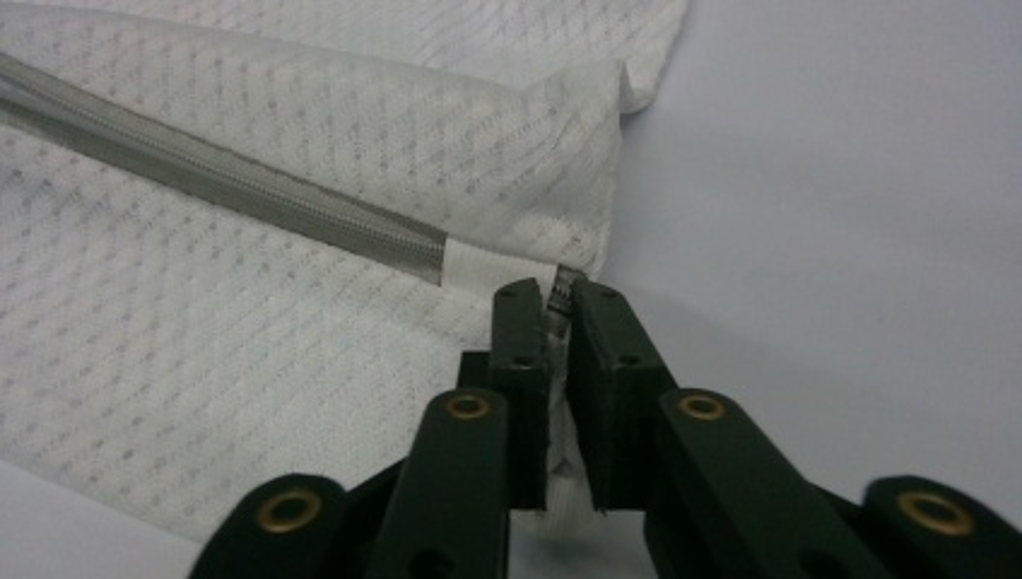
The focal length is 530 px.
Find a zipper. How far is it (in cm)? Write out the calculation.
Pixel: (242, 186)
Endpoints: (207, 200), (228, 148)
Size in the image = √((228 − 207)² + (200 − 148)²) = 56 px
Actual size ≈ 1.5 cm
Distance from the camera = focal length × actual size / size in the image = 530 × 1.5 / 56 = 14.2 cm
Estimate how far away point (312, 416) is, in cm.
11.9
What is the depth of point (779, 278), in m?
0.14
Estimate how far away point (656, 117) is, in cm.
15.8
